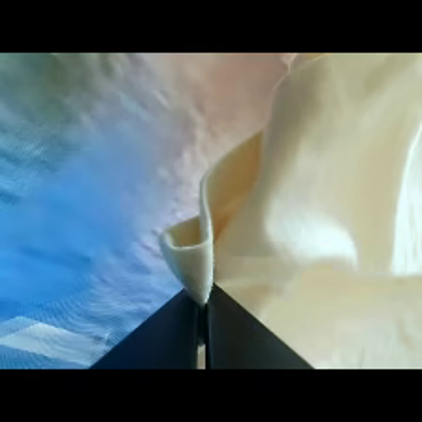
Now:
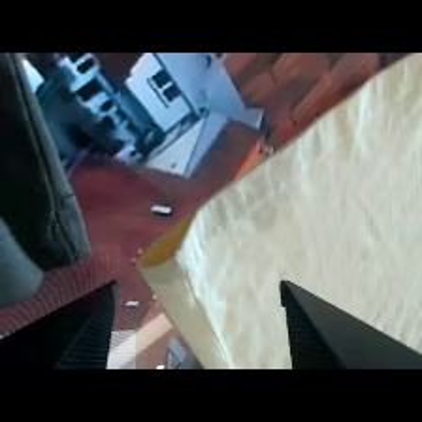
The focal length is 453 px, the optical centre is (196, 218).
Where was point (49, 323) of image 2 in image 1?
on the gripper
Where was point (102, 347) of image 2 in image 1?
on the gripper
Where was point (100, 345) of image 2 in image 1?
on the gripper
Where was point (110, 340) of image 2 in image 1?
on the gripper
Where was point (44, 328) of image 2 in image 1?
on the gripper
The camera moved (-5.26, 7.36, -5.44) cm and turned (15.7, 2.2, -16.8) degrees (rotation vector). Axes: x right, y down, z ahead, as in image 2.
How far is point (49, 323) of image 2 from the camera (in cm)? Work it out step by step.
Match in image 1: it moves with the camera, so can't triangulate
Depth ≈ 11.1 cm
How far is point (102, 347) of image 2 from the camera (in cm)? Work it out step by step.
Match in image 1: it moves with the camera, so can't triangulate
Depth ≈ 12.6 cm
